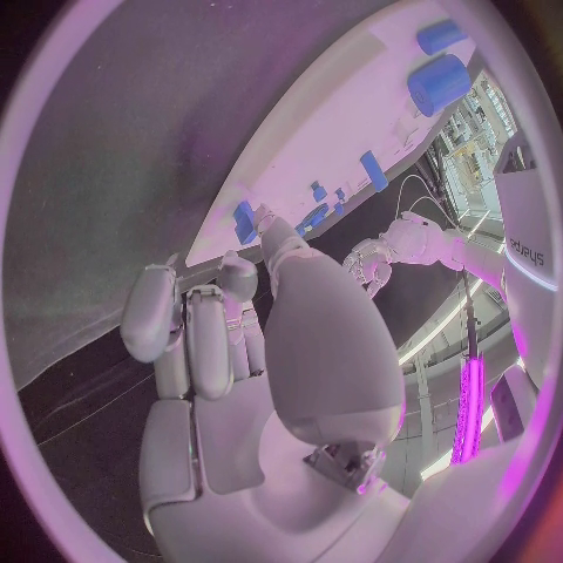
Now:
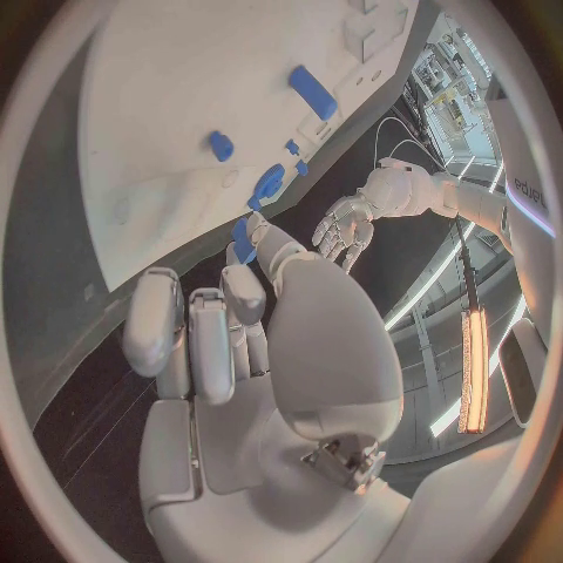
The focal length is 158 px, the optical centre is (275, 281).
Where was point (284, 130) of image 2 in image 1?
[339, 181]
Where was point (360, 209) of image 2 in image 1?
[382, 252]
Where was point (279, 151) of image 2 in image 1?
[330, 195]
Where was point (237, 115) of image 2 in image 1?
[328, 173]
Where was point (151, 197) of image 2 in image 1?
[254, 205]
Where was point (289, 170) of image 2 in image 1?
[330, 208]
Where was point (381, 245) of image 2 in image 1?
[392, 289]
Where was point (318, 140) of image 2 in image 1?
[356, 189]
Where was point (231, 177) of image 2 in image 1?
[297, 207]
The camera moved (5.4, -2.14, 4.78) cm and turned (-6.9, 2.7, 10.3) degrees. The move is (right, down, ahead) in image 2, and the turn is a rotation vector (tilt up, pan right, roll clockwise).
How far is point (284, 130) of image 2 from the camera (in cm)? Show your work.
Match in image 1: (339, 181)
Lens distortion: too large to triangulate
Depth by eye ≈ 15.6 cm
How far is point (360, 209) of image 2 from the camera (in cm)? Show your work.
Match in image 1: (382, 252)
Lens distortion: too large to triangulate
Depth by eye ≈ 26.3 cm
